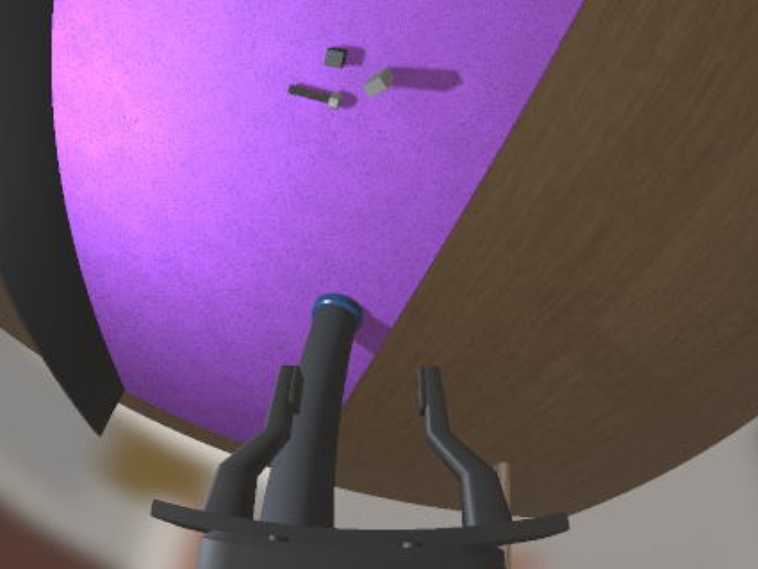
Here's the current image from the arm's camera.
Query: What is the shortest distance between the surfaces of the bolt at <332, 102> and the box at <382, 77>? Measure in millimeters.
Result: 41
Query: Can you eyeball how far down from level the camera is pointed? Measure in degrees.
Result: 47
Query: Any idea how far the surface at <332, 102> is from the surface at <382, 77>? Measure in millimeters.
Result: 81
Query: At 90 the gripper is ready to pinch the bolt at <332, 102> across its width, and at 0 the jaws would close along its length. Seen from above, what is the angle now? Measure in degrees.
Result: 18
